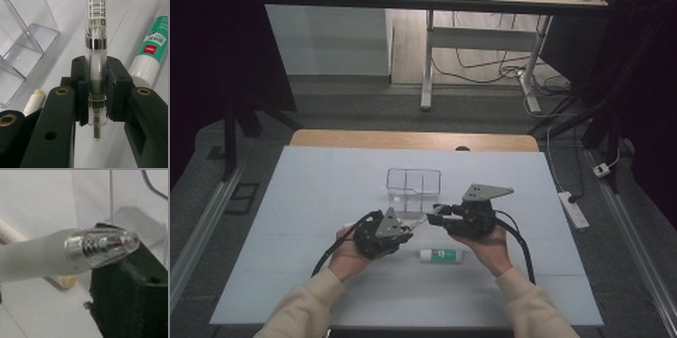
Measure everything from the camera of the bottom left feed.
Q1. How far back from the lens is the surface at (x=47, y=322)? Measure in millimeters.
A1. Roughly 229 millimeters from the viewpoint.

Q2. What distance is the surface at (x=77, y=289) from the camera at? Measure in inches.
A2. It's 9.7 inches away.

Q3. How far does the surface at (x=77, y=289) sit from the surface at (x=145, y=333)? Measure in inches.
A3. About 6.6 inches, straight-line.

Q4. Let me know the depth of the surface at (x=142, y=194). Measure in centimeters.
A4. I'd say 18.2 centimeters.

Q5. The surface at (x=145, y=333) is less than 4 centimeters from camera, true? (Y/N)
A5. N

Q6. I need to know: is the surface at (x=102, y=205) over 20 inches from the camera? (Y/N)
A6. N

